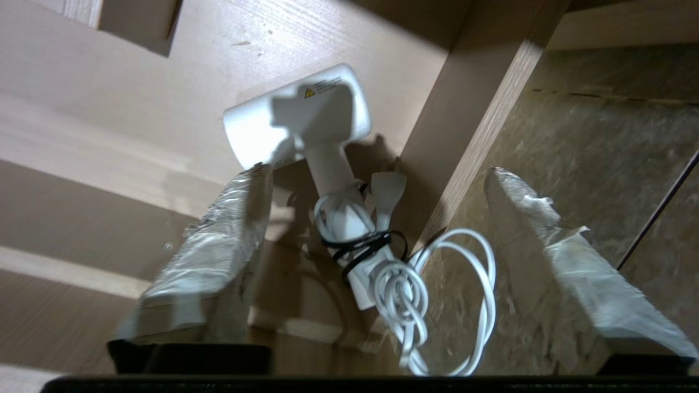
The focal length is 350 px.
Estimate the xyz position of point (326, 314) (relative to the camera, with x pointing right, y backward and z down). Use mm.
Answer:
(-25, -338, 113)

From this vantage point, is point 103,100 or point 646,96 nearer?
point 646,96

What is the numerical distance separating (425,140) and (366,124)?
75mm

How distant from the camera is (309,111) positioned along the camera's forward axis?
0.305 m

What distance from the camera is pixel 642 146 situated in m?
0.265

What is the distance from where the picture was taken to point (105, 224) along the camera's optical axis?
32.2cm

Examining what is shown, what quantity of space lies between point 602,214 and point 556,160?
0.263 ft

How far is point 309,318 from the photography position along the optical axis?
324 millimetres

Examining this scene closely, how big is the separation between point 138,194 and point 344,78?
0.258 metres

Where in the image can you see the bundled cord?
(399, 292)

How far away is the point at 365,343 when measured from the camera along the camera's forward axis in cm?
33.9

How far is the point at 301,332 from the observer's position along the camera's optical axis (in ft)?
1.059

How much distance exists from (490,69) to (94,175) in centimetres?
40.0

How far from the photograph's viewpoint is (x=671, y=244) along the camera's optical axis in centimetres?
22.7

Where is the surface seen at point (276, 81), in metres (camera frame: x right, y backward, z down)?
(-0.079, -0.366, -0.120)

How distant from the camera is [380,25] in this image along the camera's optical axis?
1.193 ft

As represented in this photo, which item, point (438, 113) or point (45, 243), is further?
point (438, 113)
